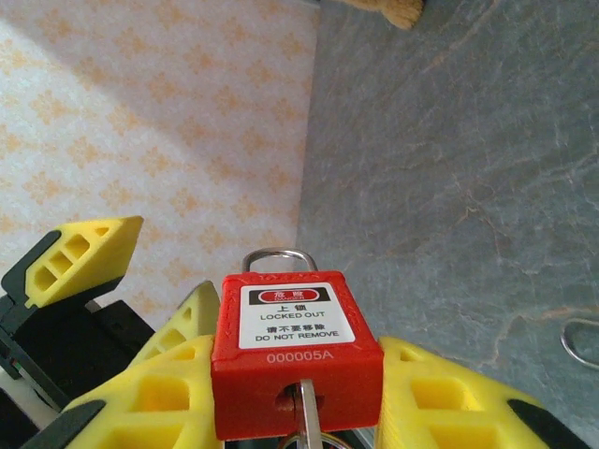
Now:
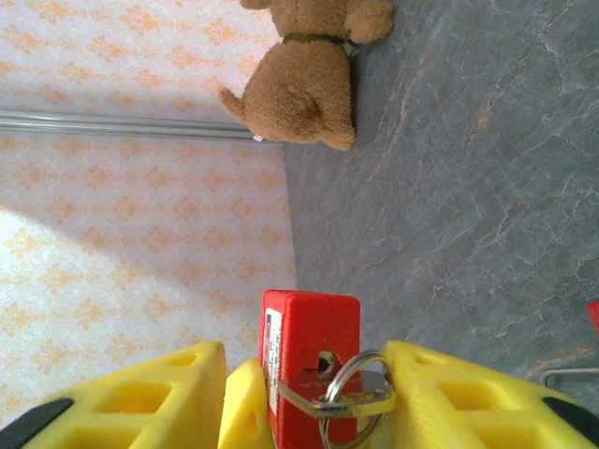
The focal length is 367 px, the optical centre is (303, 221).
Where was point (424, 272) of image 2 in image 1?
[461, 190]
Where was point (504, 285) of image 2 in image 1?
[557, 226]
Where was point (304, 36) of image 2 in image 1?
out of view
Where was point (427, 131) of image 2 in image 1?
[525, 26]
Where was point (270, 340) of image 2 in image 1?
moved
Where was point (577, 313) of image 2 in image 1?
out of view
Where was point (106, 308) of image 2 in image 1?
[102, 151]
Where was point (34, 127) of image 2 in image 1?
out of view
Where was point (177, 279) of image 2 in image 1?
[179, 136]
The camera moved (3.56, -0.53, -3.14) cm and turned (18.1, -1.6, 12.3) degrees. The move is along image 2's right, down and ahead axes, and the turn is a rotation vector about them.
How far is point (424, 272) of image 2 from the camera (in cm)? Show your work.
Same point in image 1: (461, 190)
Lens distortion: small
Corrected for the turn = (461, 190) rotated by (-18.1, 1.6, -12.3) degrees = (477, 272)
Shift in x = 477 - 424 = 53 px
Pixels from centre = 477 - 303 = 174 px
Depth = (focal length * move right - pixels from centre * move ahead) / shift = (367 * 3.56 - 174 * (-3.14)) / 53 = (1306.52 - (-546.36)) / 53 = 1852.88 / 53 = 35.0 cm
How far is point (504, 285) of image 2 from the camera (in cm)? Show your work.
Same point in image 1: (557, 226)
Lens distortion: small
Corrected for the turn = (557, 226) rotated by (-18.1, 1.6, -12.3) degrees = (589, 287)
Shift in x = 589 - 504 = 85 px
Pixels from centre = 589 - 303 = 286 px
Depth = (focal length * move right - pixels from centre * move ahead) / shift = (367 * 3.56 - 286 * (-3.14)) / 85 = (1306.52 - (-898.04)) / 85 = 2204.56 / 85 = 25.9 cm
